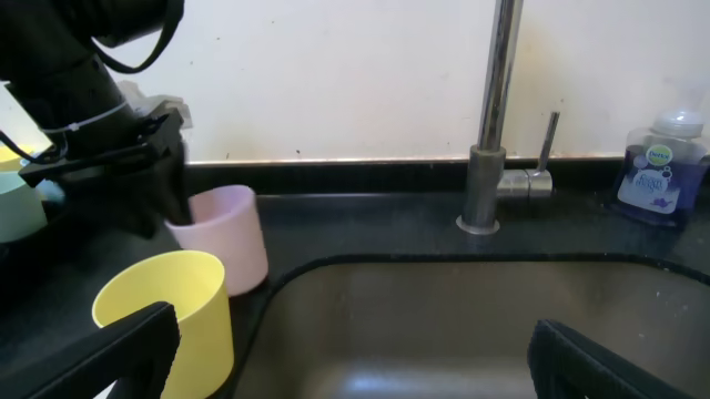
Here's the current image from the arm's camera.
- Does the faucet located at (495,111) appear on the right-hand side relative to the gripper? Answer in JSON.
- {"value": true}
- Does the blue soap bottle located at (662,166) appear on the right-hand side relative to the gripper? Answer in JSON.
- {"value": true}
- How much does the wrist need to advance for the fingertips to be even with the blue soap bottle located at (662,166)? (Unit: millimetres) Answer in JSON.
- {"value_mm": 291}
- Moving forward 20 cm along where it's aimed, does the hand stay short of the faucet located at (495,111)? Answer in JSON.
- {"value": true}
